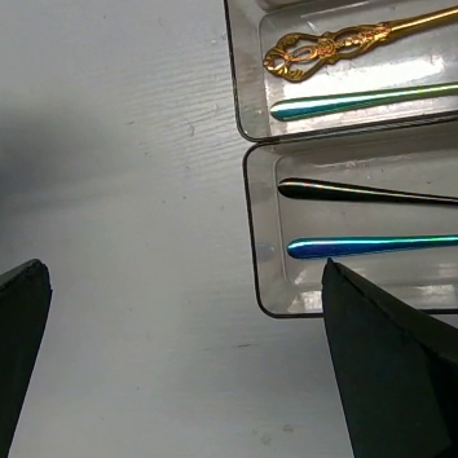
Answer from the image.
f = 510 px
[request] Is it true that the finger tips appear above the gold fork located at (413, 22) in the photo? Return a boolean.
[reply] False
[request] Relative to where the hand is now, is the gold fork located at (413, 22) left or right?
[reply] Right
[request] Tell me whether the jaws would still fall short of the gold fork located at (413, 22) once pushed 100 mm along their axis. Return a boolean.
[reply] True
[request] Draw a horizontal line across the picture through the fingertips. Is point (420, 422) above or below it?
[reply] Below
